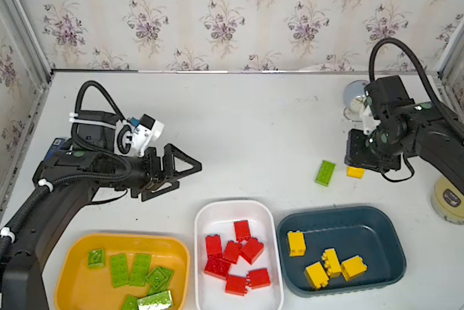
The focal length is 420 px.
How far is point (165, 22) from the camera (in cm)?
117.7
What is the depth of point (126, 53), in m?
1.24
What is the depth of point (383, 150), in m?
0.74
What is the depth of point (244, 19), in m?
1.18
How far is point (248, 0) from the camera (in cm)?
113.7
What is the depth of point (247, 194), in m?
0.99
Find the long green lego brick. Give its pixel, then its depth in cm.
(119, 263), 86.6 cm
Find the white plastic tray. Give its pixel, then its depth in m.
(238, 241), 0.899 m
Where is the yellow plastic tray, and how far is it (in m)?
(85, 293), 0.833 m
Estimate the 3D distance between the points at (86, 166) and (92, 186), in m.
0.04
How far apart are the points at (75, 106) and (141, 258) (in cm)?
35.7
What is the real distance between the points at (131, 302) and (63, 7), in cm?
77.6
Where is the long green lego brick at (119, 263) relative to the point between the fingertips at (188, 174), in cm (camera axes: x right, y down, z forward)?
-14.5, 18.7, 5.0
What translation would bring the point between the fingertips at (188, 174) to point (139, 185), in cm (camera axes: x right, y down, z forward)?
-7.9, 0.9, -7.3
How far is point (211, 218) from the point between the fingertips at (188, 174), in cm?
13.8
